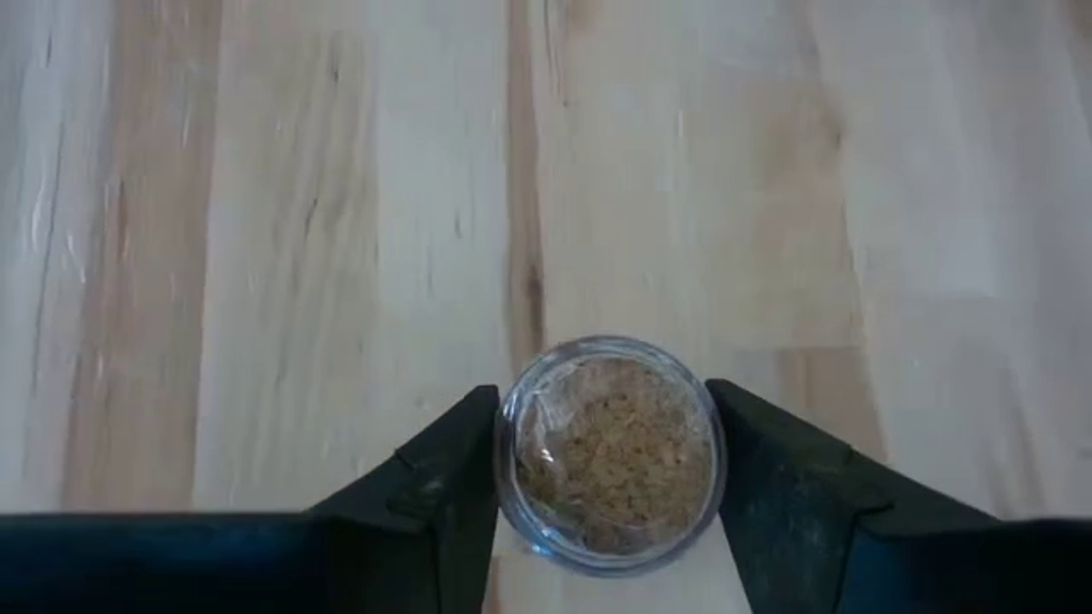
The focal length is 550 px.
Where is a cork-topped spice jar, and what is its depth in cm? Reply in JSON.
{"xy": [611, 454], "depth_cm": 8.5}
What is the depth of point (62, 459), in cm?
13.1
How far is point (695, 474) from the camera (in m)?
0.085
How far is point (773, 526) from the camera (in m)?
0.076
